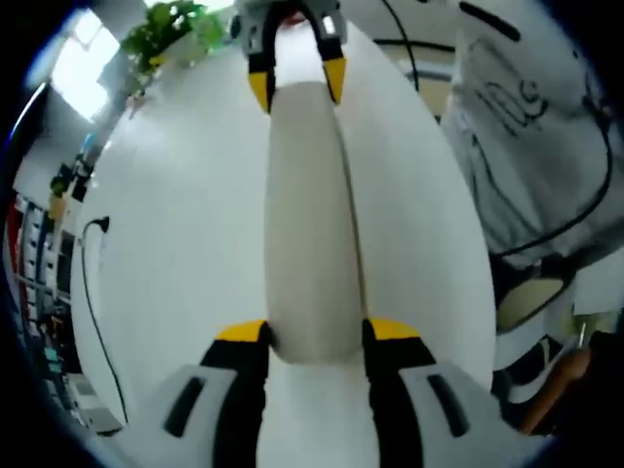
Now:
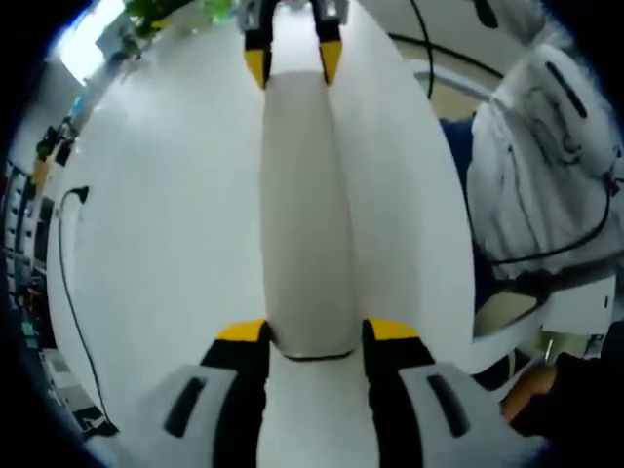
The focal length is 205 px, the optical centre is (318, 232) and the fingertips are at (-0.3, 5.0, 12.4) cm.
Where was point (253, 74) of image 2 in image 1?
[258, 97]
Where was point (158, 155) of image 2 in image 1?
[170, 181]
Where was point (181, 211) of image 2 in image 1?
[195, 230]
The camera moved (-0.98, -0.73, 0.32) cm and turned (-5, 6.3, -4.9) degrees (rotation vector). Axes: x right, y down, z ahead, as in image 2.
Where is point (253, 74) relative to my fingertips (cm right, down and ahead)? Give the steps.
Match in image 1: (258, 97)
Lens distortion: too large to triangulate
Estimated depth ≈ 14.2 cm
Right of the camera ≈ -6.0 cm
Down from the camera ≈ -14.8 cm
From the fingertips = (right, down, depth) - fingertips = (-6.0, -14.8, 14.2) - (-0.3, 5.0, 12.4) = (-5.7, -19.8, 1.8) cm
Would closing now pinch that exact spot? no
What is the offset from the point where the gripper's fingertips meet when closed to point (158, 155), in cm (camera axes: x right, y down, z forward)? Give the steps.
Match in image 1: (170, 181)
Lens distortion: too large to triangulate
Estimated depth ≈ 18.3 cm
Right of the camera ≈ -19.9 cm
Down from the camera ≈ -9.6 cm
From the fingertips = (right, down, depth) - fingertips = (-19.9, -9.6, 18.3) - (-0.3, 5.0, 12.4) = (-19.6, -14.6, 5.9) cm
Would closing now pinch that exact spot? no
